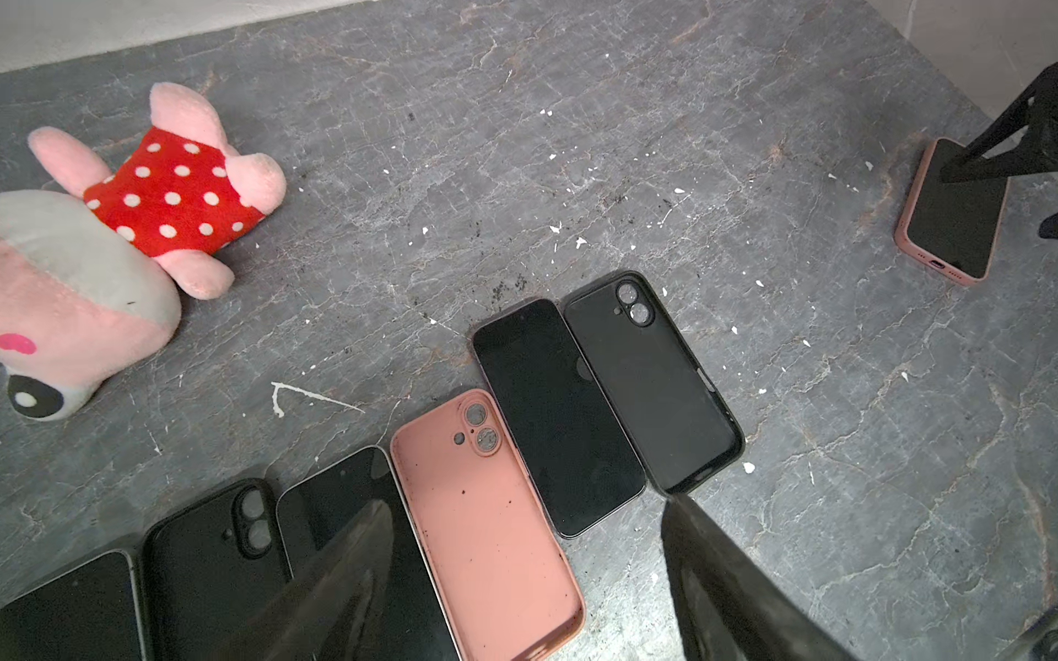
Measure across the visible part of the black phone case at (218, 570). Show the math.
True size ≈ 8.1 cm
Edges: (143, 584), (285, 558)
Size in pixels = √((285 - 143)² + (584 - 558)²) = 144 px
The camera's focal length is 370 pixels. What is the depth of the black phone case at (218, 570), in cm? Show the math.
Depth = focal length · true size / size in pixels = 370 · 8.1 / 144 = 20.8 cm
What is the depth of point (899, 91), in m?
0.417
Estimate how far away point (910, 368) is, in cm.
29.6
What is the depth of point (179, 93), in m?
0.254
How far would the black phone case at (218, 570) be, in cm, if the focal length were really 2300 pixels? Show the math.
Depth = focal length · true size / size in pixels = 2300 · 8.1 / 144 = 129.4 cm
